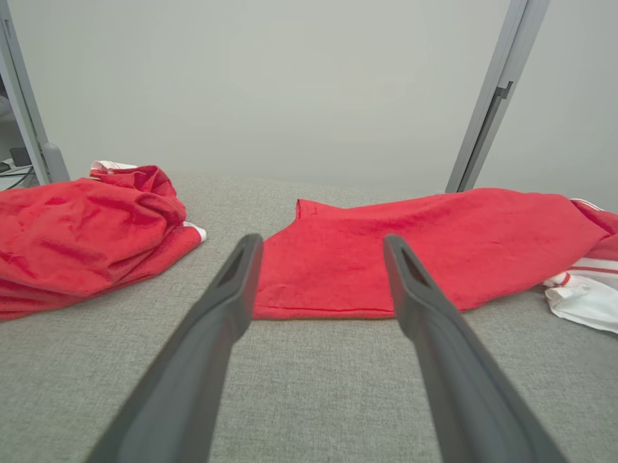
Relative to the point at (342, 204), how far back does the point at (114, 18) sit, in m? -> 0.219
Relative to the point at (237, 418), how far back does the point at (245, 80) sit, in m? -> 0.469
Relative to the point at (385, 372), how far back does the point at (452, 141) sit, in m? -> 0.462
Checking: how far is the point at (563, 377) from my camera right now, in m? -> 0.208
